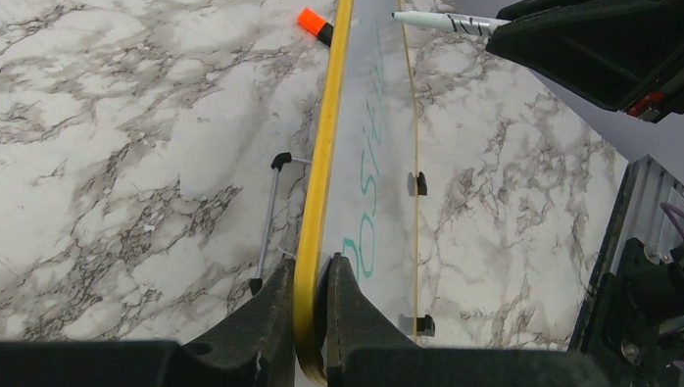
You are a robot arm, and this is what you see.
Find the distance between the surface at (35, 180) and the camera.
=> 33.3 centimeters
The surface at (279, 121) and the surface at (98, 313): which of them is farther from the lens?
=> The surface at (279, 121)
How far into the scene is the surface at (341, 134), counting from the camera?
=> 16.9 centimeters
